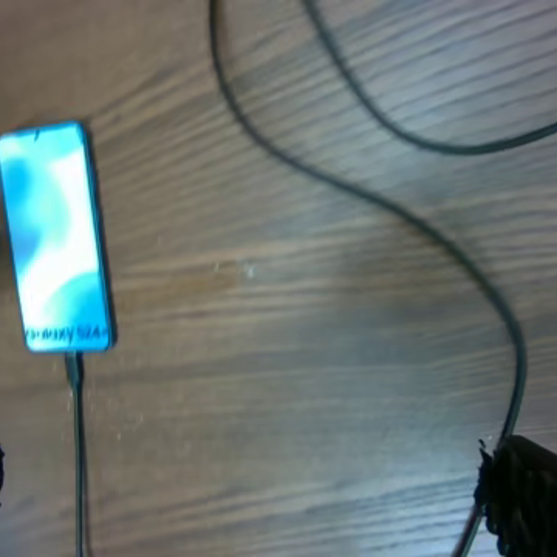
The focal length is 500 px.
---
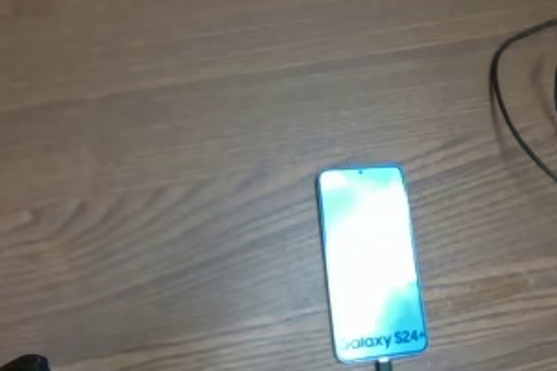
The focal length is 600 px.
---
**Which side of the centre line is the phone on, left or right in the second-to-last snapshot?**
left

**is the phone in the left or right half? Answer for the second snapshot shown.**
right

